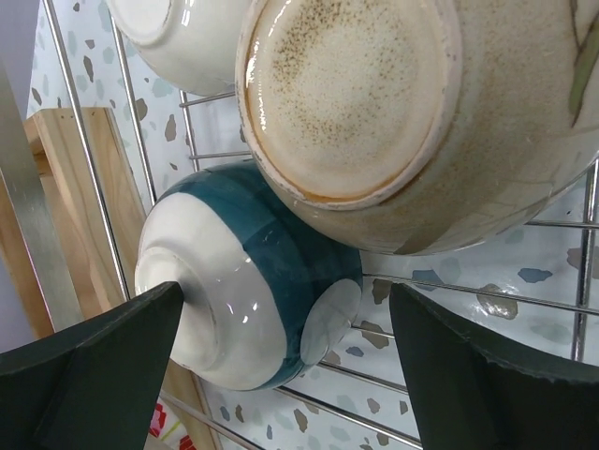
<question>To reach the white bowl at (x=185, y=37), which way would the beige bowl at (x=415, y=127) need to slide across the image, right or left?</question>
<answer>left</answer>
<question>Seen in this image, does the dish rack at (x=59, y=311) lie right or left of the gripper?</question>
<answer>left</answer>
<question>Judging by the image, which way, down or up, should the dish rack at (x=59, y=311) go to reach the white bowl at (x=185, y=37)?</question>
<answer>up</answer>
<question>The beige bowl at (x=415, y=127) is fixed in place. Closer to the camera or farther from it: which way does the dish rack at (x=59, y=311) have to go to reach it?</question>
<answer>closer</answer>
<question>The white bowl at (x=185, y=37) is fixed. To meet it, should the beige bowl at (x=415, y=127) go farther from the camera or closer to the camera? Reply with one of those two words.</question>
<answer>farther</answer>
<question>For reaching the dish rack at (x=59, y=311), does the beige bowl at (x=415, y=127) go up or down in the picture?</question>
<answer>down</answer>
